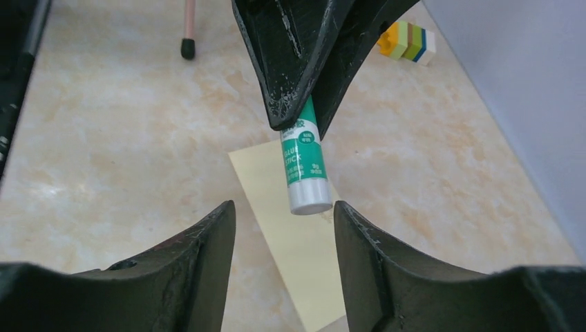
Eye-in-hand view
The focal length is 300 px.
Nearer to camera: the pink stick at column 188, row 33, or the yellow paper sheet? The yellow paper sheet.
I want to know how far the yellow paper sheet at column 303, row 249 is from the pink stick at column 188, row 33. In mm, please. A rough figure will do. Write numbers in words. Three hundred twenty-six millimetres.
